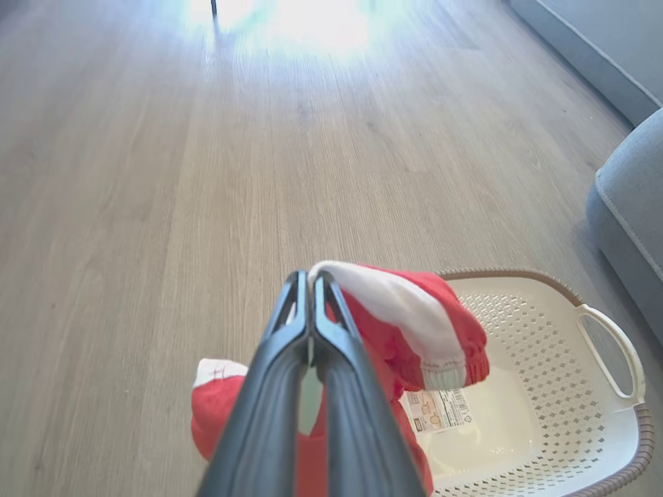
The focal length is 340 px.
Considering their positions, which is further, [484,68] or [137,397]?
[484,68]

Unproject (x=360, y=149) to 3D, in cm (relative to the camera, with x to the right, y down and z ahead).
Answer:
(6.2, -22.5, 75.7)

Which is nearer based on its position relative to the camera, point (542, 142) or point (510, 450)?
point (510, 450)

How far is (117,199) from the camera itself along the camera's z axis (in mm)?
601

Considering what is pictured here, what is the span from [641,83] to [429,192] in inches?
27.93

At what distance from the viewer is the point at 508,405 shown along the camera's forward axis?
47.2cm

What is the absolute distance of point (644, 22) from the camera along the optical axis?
2.728 ft

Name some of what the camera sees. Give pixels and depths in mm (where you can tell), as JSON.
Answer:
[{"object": "basket", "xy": [545, 358], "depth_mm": 451}, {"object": "jersey", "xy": [407, 317]}]

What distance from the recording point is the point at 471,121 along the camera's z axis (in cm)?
86.9

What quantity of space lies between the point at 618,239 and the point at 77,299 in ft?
2.86

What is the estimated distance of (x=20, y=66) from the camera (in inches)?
30.92

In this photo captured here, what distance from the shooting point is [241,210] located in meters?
0.62

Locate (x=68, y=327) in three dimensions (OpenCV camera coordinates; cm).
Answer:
(-38.1, 11.4, 46.8)

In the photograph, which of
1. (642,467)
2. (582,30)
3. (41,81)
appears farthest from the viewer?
(582,30)

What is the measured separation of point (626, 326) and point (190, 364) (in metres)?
0.71

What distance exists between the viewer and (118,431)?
0.41 meters

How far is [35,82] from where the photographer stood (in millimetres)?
759

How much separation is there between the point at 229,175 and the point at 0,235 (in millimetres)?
398
